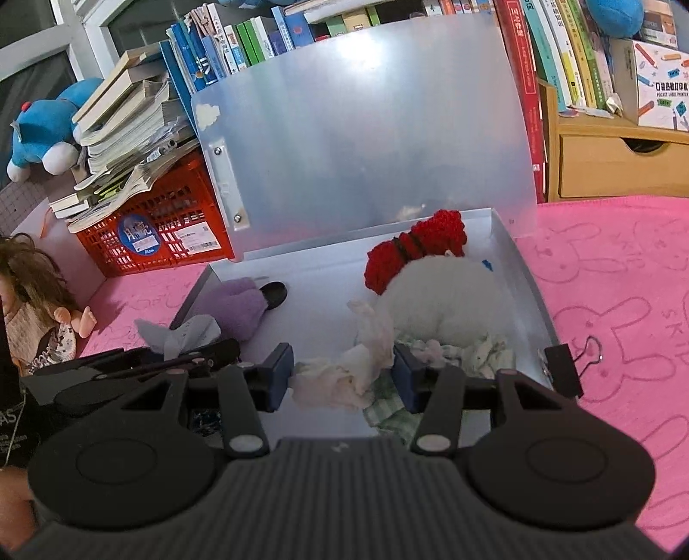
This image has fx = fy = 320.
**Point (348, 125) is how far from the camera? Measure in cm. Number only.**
27.1

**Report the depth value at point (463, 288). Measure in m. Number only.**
0.188

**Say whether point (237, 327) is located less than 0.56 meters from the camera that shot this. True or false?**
true

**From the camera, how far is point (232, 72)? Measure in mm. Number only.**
270

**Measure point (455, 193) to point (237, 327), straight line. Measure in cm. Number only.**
22.6

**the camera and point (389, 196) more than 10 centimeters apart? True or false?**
true

